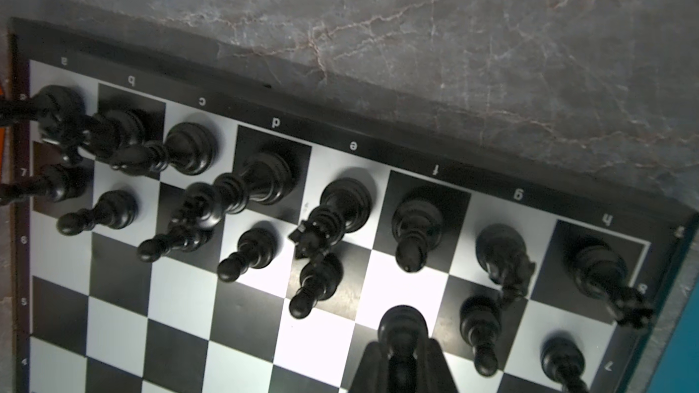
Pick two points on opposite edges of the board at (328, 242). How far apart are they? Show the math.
Real size ≈ 28.6 cm
Edge pixels: (15, 242), (689, 242)
Size in the image = 689 - 15 = 674 px
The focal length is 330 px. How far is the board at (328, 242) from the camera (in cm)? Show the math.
Distance = focal length · real size / size in the image = 330 · 28.6 / 674 = 14.0 cm
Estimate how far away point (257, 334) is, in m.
0.147
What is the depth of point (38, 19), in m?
0.153
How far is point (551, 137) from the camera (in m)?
0.131
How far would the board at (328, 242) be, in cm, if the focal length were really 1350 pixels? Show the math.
Distance = focal length · real size / size in the image = 1350 · 28.6 / 674 = 57.3 cm
